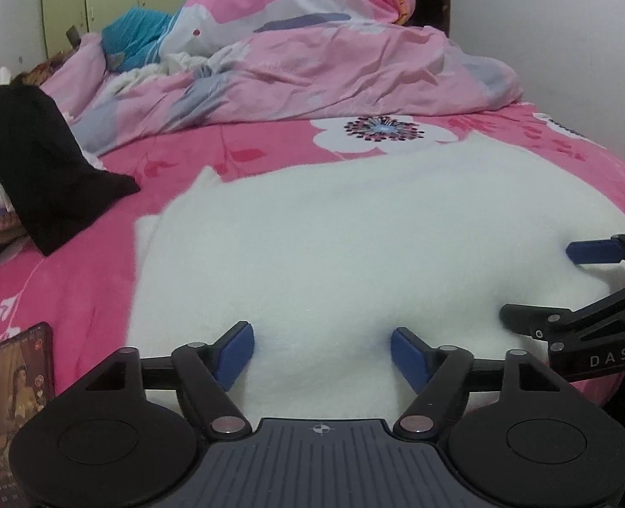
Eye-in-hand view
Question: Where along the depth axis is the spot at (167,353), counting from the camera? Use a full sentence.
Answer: The distance between the lens and the spot at (167,353) is 14.3 centimetres.

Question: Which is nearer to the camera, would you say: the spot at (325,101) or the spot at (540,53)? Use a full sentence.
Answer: Comparing the spot at (325,101) with the spot at (540,53), the nearer to the camera is the spot at (325,101).

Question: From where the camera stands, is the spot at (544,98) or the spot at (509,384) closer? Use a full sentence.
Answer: For the spot at (544,98) versus the spot at (509,384), closer to the camera is the spot at (509,384).

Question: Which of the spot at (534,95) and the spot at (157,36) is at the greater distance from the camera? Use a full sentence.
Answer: Between the spot at (534,95) and the spot at (157,36), the more distant from the lens is the spot at (534,95).

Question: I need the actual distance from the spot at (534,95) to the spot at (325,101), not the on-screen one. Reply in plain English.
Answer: Straight-line distance, the spot at (534,95) to the spot at (325,101): 145.6 centimetres.

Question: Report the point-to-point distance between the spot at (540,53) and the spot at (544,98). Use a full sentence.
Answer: As the crow flies, the spot at (540,53) to the spot at (544,98) is 25.0 centimetres.

